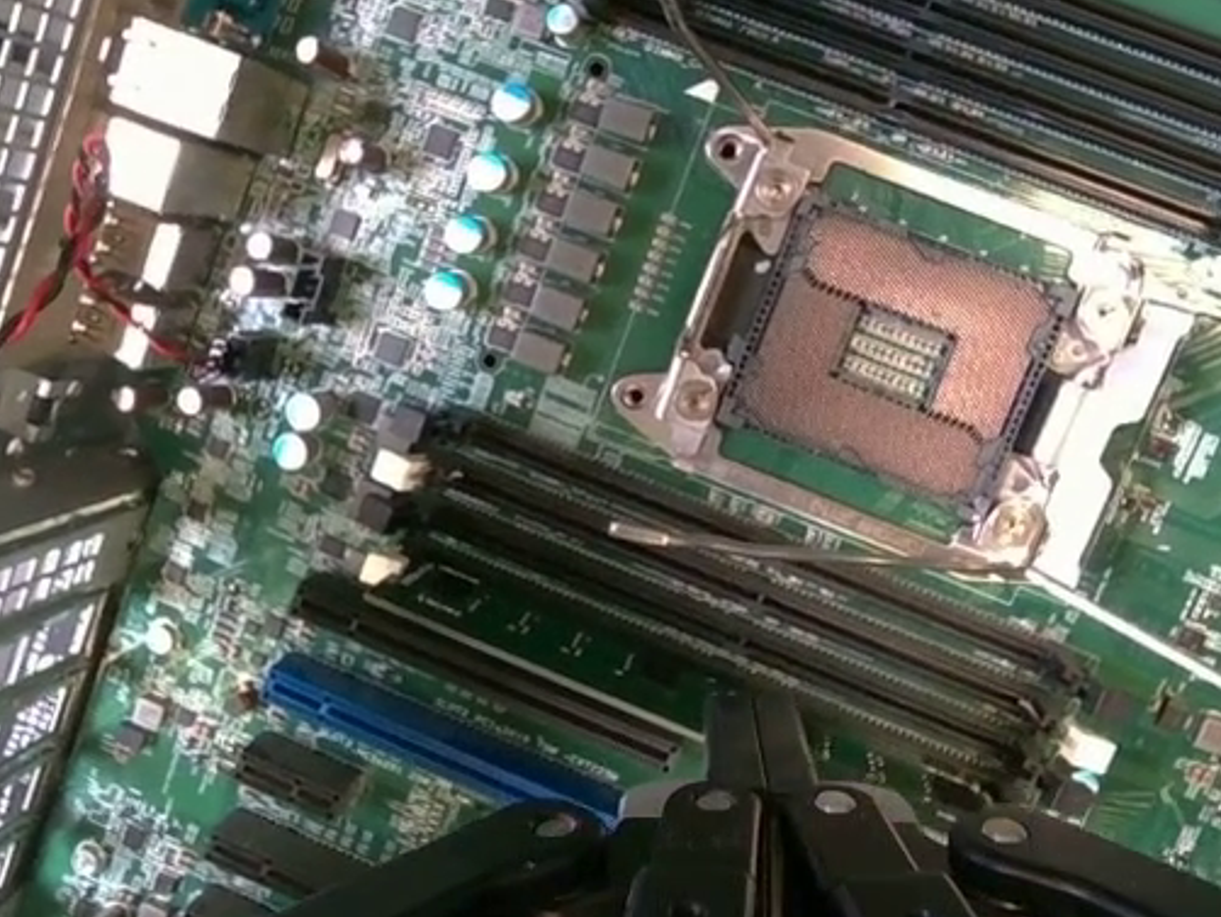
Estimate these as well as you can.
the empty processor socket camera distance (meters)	0.200
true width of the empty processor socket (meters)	0.059
